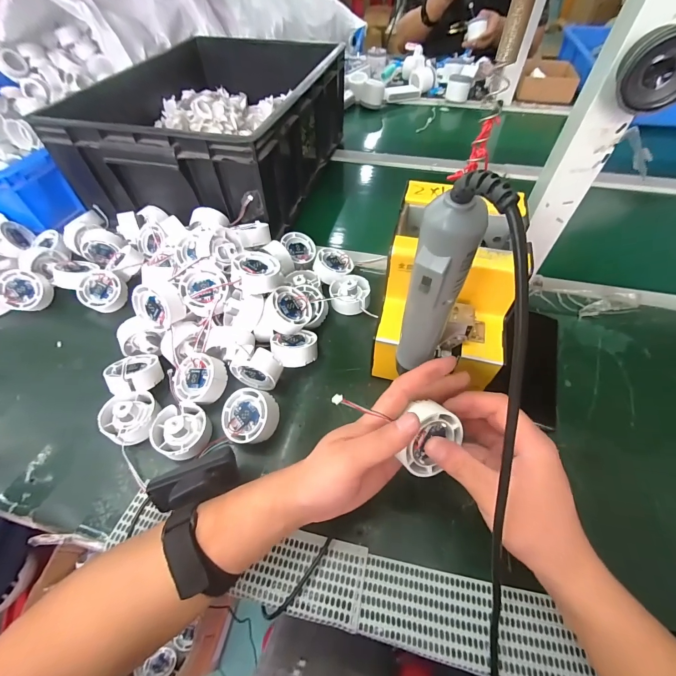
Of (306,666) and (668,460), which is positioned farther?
(306,666)

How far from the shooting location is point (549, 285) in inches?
18.42

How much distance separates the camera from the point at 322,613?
0.26m

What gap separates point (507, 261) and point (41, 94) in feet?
3.35

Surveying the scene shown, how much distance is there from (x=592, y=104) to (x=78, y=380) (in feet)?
1.99

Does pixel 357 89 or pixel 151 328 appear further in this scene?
pixel 357 89

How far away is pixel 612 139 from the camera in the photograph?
31.0cm

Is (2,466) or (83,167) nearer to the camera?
(2,466)

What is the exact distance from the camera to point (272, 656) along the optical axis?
1.293 feet

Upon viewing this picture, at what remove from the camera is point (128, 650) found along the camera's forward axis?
218 mm

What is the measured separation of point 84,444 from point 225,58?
0.81 meters

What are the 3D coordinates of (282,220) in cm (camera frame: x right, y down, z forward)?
(-9.3, -19.5, 55.2)

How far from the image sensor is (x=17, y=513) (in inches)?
12.27

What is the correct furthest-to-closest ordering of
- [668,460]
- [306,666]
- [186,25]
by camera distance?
[186,25] → [306,666] → [668,460]

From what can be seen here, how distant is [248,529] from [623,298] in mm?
512

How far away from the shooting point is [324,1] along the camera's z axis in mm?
856

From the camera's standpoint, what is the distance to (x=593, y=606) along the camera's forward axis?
0.20m

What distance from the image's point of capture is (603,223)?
1496 millimetres

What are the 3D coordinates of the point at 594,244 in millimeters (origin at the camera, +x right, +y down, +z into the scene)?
(1222, -446, 1581)

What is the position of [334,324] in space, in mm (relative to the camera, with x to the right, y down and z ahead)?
(-5, -18, 441)

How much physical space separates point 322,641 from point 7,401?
0.46m

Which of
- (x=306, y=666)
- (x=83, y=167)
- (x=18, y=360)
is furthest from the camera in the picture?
(x=83, y=167)

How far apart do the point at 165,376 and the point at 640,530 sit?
50.1 centimetres
